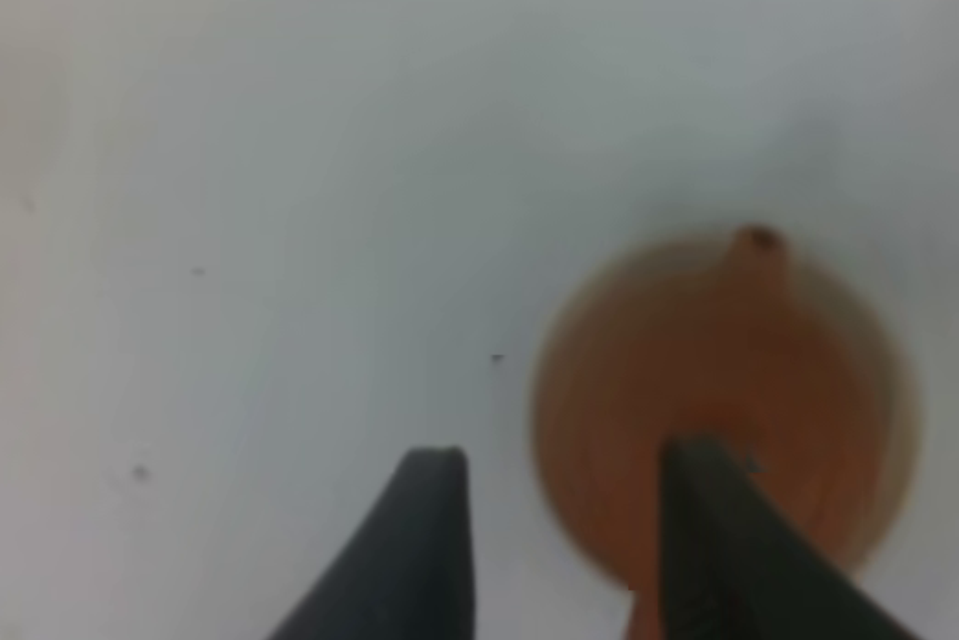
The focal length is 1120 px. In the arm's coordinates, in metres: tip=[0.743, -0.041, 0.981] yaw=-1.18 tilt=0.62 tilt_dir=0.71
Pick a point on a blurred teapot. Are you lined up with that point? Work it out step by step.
Blurred teapot: pixel (733, 383)
Where the gripper would land if lowered straight down: (647, 446)
Gap right in the image: about 0.023 m
Gap up in the image: about 0.016 m
Image right, in the arm's axes = (cos(yaw), sin(yaw)) = (cos(-1.18), sin(-1.18)) = (0.381, -0.925)
Image up, in the arm's axes = (-sin(yaw), cos(yaw)) = (0.925, 0.381)
Move = gap right * image right + gap up * image up = 0.023 * (0.381, -0.925) + 0.016 * (0.925, 0.381) = (0.024, -0.015) m
New position = tip + move = (0.743, -0.041) + (0.024, -0.015) = (0.767, -0.056) m
Length of the move = sqrt(0.024^2 + (-0.015)^2) = 0.028 m
Lined up (within 0.02 m)? 0.028 >= 0.02, so no
